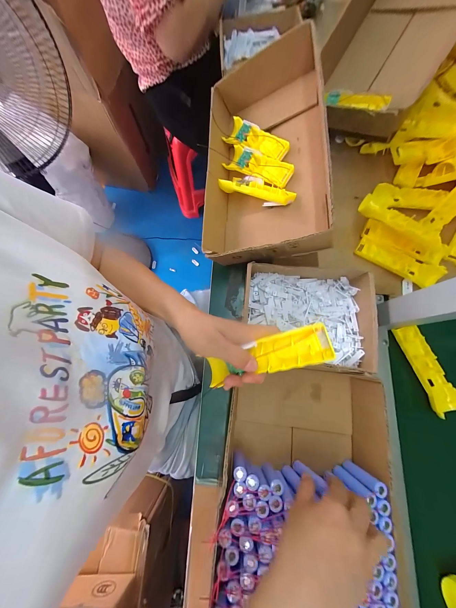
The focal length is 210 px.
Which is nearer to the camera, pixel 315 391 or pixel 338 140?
pixel 315 391

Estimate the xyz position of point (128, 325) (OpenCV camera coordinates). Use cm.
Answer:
(-11.8, 2.5, 24.7)

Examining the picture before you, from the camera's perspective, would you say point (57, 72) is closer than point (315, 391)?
No

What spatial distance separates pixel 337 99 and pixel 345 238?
13.47 inches

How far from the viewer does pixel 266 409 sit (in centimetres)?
37.1

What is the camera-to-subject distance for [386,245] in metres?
0.416

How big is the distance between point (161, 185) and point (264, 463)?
1579 mm

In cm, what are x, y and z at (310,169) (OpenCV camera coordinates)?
(15.7, -25.6, 39.5)

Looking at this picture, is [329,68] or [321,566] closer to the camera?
[321,566]

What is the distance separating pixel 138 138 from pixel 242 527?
1.602m

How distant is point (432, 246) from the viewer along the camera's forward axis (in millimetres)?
401

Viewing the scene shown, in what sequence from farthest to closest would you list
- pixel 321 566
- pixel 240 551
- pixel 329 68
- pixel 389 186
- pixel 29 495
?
pixel 329 68
pixel 389 186
pixel 240 551
pixel 321 566
pixel 29 495

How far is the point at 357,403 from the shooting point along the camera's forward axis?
0.347 m

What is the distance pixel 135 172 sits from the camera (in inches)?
48.13

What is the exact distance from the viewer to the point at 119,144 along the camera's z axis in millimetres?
1048

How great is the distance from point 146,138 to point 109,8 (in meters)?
0.634

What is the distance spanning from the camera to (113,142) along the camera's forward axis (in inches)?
41.14

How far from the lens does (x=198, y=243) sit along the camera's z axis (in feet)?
4.078

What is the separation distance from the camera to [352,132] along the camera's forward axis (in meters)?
0.462

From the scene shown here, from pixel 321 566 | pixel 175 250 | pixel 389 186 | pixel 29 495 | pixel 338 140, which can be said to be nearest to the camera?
pixel 29 495

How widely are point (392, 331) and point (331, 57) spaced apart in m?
0.734

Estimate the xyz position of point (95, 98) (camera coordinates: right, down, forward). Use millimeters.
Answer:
(-537, -833, 846)

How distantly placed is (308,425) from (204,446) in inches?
7.22
